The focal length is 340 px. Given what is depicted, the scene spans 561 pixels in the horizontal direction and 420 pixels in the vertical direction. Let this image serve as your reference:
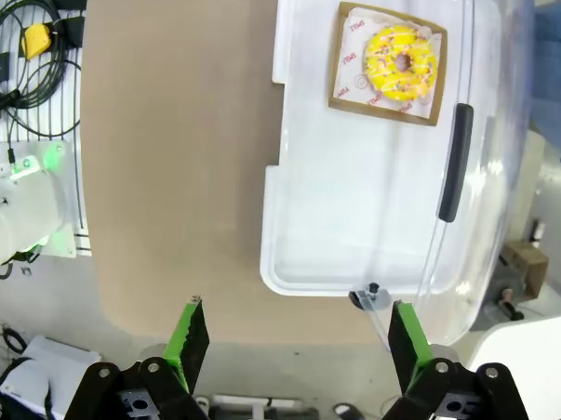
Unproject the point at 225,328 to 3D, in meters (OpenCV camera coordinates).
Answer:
(-0.091, 0.195, 0.530)

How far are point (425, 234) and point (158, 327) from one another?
0.458m

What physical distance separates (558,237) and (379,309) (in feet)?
6.267

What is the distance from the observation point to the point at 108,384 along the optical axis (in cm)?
8.5

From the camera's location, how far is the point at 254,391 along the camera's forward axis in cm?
183.3

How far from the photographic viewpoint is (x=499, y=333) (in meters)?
0.593

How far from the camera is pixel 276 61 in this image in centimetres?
36.3

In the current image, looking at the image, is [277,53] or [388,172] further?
[388,172]

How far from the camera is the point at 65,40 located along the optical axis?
463mm

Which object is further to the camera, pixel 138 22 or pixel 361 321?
pixel 361 321

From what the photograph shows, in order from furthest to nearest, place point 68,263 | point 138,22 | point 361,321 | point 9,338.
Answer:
point 9,338
point 68,263
point 361,321
point 138,22

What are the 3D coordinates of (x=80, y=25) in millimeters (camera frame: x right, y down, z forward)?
(-353, -329, 460)

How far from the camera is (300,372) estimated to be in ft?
5.864

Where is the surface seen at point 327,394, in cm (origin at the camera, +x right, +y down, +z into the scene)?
(29.4, 114.5, 187.0)

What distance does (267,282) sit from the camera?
45.8 centimetres

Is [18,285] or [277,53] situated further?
[18,285]

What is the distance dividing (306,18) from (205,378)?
1940mm

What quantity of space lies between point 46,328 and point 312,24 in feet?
7.089

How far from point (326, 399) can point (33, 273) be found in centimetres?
190.6

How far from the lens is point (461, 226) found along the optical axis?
1.516 feet

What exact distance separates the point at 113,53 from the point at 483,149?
1.728ft

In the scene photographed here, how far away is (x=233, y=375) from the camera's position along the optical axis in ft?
5.850

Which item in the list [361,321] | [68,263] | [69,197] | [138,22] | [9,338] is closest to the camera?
[138,22]
